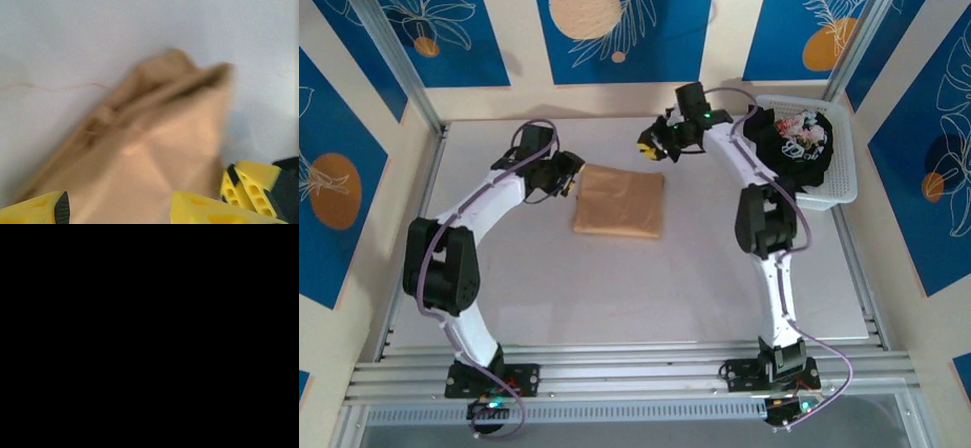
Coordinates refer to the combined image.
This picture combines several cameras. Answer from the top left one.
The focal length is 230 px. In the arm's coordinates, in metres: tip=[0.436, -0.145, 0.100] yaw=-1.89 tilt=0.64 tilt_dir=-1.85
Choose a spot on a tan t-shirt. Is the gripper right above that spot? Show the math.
Tan t-shirt: pixel (162, 152)
Going straight down, the gripper lands at: (44, 129)
Error right in the image ~ 0.076 m
Error up in the image ~ -0.030 m
Image right, in the arm's axes = (cos(yaw), sin(yaw)) = (cos(-1.89), sin(-1.89)) = (-0.314, -0.949)
Image up, in the arm's axes = (-sin(yaw), cos(yaw)) = (0.949, -0.314)
Move = error right * image right + error up * image up = 0.076 * (-0.314, -0.949) + (-0.030) * (0.949, -0.314) = (-0.052, -0.063) m
New position = tip + move = (0.436, -0.145) + (-0.052, -0.063) = (0.384, -0.208) m
Distance to move = sqrt((-0.052)**2 + (-0.063)**2) = 0.082 m
Lined up (within 0.02 m)? 0.082 >= 0.02, so no
